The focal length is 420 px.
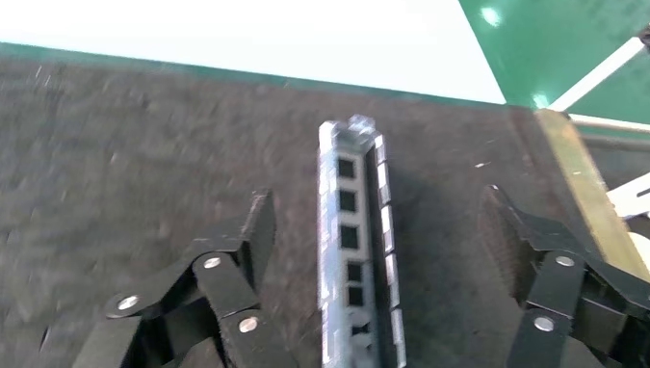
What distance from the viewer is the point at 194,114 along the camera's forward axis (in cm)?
20.8

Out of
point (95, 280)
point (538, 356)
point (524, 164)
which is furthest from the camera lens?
point (524, 164)

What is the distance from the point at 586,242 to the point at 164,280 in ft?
0.932

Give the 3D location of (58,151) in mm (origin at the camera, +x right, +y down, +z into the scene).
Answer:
(-110, -13, 180)

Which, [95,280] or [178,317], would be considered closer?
[178,317]

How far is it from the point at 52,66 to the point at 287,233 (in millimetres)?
128

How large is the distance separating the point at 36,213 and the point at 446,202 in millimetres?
201

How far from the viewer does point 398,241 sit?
0.741 ft

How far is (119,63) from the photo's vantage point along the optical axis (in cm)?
20.6

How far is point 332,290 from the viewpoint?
0.636 ft

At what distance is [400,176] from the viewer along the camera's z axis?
0.792ft

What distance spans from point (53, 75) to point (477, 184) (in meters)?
0.233

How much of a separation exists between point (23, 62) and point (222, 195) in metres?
0.101

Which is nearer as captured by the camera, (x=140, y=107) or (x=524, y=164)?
(x=140, y=107)

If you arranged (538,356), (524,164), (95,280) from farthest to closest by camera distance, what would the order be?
(524,164) → (95,280) → (538,356)

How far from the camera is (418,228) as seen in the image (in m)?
0.234

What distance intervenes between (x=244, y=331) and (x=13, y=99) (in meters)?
0.160

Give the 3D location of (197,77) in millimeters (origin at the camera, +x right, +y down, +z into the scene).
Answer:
(-64, -54, 216)

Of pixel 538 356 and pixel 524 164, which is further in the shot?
pixel 524 164

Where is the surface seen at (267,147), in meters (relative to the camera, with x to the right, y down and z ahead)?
(-0.029, -0.018, 0.216)

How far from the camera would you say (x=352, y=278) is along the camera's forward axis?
0.203 m

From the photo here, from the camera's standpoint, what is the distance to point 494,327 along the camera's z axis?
23.0 cm

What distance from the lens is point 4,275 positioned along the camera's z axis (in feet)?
0.522
